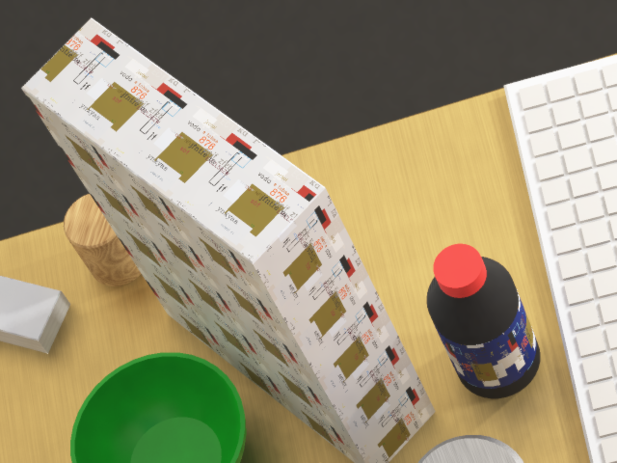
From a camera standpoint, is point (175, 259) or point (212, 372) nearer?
point (175, 259)

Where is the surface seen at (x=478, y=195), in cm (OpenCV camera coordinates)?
(11.3, -2.4, 174.9)

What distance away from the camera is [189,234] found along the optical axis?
1.49 m

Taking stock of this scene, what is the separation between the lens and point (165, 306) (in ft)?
5.72

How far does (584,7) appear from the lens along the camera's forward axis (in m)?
2.83

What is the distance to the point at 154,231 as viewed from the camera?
156.4 cm

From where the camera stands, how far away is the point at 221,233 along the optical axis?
143.8 cm

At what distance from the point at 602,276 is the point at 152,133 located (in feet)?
1.14

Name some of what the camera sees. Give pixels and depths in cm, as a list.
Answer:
- box (233,243): 143.3 cm

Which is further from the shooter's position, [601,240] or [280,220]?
[601,240]

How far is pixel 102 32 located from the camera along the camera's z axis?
1525 millimetres

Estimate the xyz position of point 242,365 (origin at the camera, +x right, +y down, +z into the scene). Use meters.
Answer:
(-0.043, 0.086, 1.701)

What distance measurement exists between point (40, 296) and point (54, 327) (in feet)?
0.07

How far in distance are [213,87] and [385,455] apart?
128.0 centimetres

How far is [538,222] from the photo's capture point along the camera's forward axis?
1.71 m

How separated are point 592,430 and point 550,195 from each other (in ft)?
0.56

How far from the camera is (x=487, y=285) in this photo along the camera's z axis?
5.209ft
